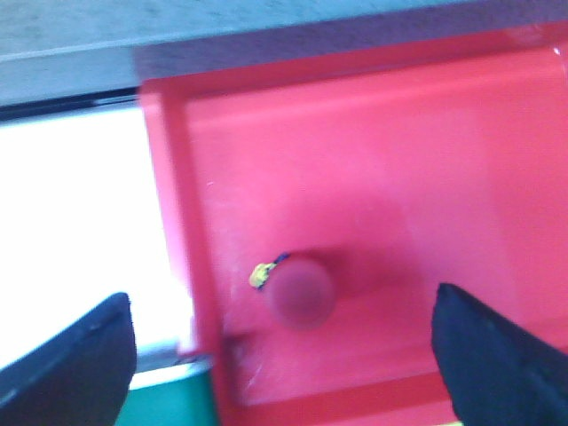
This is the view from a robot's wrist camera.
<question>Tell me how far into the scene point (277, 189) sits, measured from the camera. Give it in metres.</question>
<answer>0.315 metres</answer>
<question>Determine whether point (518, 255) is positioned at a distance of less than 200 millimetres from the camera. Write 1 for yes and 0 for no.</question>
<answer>0</answer>
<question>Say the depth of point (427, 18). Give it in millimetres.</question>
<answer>247 millimetres</answer>
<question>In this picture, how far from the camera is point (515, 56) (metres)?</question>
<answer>0.333 metres</answer>
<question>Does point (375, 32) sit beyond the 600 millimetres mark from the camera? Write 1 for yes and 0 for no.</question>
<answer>0</answer>
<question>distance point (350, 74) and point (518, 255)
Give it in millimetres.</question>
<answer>177 millimetres</answer>
